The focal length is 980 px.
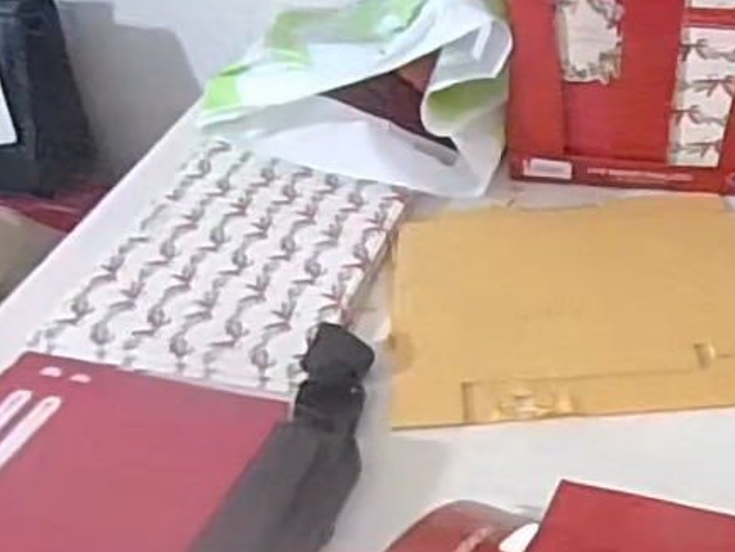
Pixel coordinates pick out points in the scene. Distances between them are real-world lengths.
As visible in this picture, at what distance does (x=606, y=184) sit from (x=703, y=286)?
0.456ft

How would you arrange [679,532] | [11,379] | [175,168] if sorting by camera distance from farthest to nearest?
[175,168], [11,379], [679,532]

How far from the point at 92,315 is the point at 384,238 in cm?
19.2

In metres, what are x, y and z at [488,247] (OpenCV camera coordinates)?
(0.084, -0.020, 0.675)

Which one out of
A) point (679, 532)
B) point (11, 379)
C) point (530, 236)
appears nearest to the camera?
point (679, 532)

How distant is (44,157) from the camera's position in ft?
3.500

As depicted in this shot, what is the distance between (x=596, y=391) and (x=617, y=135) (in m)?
0.229

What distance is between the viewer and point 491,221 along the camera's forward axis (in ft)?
2.299

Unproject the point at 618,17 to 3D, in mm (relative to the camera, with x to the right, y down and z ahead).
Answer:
(174, -180, 655)

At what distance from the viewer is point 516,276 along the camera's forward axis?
650mm

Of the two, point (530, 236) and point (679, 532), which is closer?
point (679, 532)

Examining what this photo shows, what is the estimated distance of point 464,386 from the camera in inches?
22.63

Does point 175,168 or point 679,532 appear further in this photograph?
point 175,168

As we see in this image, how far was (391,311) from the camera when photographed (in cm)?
62.9

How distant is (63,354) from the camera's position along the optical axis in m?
0.634

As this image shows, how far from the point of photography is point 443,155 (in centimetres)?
73.3

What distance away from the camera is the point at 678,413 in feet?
1.793

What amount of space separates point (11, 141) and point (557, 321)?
2.191ft

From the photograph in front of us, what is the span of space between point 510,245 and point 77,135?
0.592 m

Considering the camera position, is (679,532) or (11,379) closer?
(679,532)

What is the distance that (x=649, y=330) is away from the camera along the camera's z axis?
1.959ft

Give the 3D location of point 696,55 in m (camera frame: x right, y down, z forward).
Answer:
(0.230, -0.155, 0.653)

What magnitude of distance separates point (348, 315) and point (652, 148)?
0.264 metres
